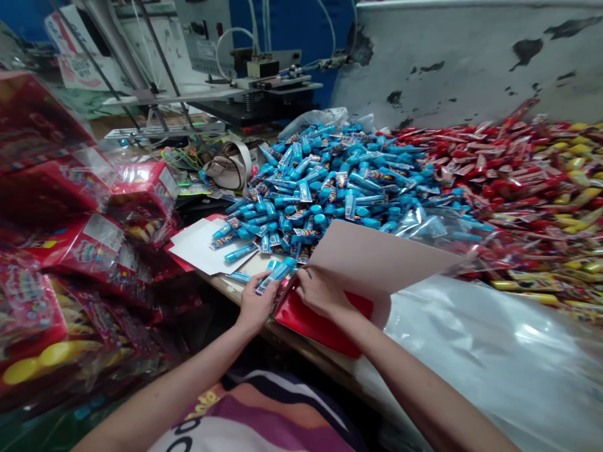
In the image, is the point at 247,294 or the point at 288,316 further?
the point at 288,316

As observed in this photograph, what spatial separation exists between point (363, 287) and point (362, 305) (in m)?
0.092

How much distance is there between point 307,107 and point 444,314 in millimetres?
1077

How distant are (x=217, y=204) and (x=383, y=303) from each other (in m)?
0.565

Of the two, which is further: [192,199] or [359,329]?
[192,199]

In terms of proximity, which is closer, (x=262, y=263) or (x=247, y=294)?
(x=247, y=294)

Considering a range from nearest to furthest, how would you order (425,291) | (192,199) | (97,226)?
(97,226)
(425,291)
(192,199)

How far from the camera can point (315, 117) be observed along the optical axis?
2.642ft

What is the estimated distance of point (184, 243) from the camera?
1.670 ft

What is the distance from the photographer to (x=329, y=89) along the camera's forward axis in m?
0.928

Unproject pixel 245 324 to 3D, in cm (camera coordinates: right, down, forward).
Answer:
(-9.2, 21.4, 30.9)

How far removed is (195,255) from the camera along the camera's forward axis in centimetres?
48.4

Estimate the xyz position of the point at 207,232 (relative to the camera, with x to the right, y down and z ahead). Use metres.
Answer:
(-0.282, 0.027, 0.550)

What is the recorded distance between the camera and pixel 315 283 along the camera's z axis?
0.392 m

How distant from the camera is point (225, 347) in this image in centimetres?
27.7

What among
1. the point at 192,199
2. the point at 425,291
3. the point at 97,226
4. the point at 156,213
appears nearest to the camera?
the point at 97,226

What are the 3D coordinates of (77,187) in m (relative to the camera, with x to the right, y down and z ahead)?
(-0.357, -0.082, 0.251)

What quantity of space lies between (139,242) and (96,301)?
231 mm

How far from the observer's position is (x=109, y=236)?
0.328 metres

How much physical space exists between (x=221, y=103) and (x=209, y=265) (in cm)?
88.1

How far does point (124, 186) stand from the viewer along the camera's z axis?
0.355m

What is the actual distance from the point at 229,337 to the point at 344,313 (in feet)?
0.643

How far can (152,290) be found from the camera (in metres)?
0.512
